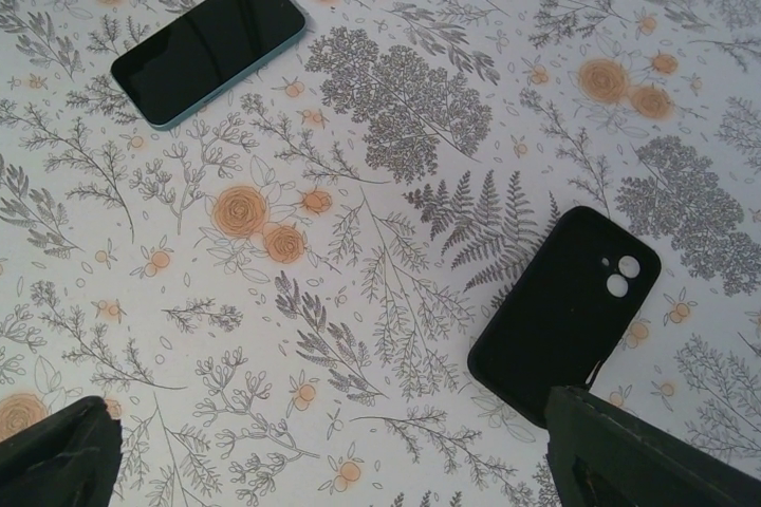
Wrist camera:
[request] How big is the gap between the gripper tips and the black phone located at 556,327? A rough figure will do.
[reply] About 269 millimetres
